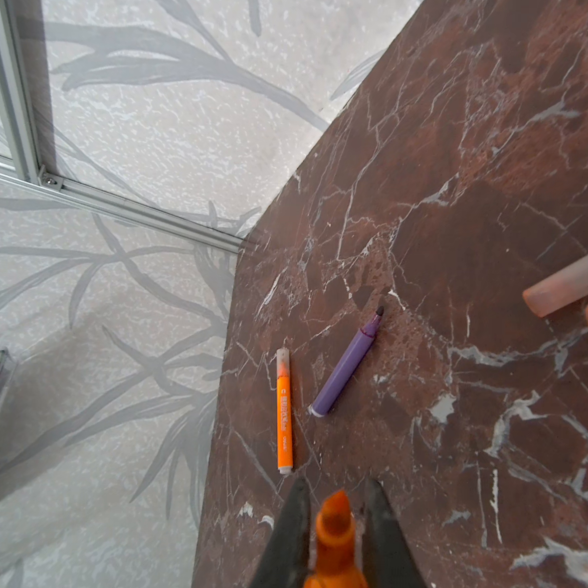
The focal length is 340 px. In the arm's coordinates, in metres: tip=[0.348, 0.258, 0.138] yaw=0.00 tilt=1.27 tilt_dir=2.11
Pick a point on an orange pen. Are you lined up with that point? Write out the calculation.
Orange pen: pixel (335, 549)
Spot straight below the gripper: (565, 492)
Gap right in the image ≈ 0.023 m (measured parallel to the ground, though from here the point appears left of the landing spot)
Gap up in the image ≈ -0.009 m
Image right, in the arm's axes = (cos(yaw), sin(yaw)) = (cos(0.00), sin(0.00)) = (1.000, 0.000)
Image up, in the arm's axes = (-sin(yaw), cos(yaw)) = (0.000, 1.000)
Move = gap right · image right + gap up · image up = 0.023 · (1.000, 0.000) + (-0.009) · (0.000, 1.000) = (0.023, -0.009) m
Goal = tip + move = (0.348, 0.258) + (0.023, -0.009) = (0.371, 0.249) m
Length of the move = √(0.023² + (-0.009)²) = 0.025 m
Lined up (within 0.02 m)? 0.025 ≥ 0.02, so no
